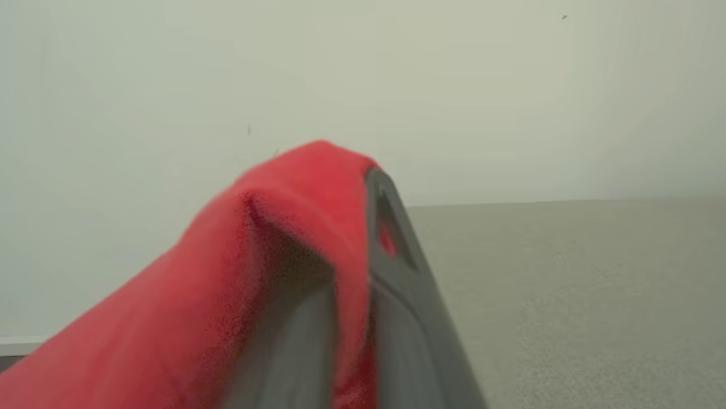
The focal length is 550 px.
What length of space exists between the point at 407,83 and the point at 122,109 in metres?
0.35

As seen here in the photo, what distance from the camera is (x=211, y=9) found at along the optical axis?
2.005 feet

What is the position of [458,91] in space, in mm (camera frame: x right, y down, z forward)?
(124, -149, 687)

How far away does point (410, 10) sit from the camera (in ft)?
2.08

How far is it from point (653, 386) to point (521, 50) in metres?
0.44

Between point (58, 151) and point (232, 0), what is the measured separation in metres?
0.29

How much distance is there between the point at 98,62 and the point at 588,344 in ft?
1.95

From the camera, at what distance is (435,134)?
27.88 inches

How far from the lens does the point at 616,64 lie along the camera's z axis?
0.69 m

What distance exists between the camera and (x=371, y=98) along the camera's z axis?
678mm

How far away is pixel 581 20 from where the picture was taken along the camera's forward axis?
66.2 centimetres

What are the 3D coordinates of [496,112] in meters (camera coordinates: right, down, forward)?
(0.179, -0.125, 0.704)

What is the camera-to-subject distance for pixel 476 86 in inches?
27.03

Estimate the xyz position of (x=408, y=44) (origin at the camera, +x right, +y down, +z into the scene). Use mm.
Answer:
(57, -200, 654)

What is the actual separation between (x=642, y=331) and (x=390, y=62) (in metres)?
0.41

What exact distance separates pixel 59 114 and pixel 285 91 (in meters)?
0.27

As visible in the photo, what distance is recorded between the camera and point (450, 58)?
66.6cm

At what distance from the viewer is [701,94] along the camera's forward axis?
28.43 inches
